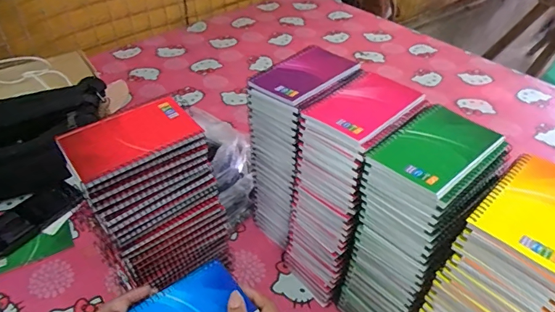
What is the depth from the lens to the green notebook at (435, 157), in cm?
44.1
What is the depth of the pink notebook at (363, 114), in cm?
49.7
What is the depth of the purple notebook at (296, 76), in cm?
55.2
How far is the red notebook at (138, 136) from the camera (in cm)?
45.6
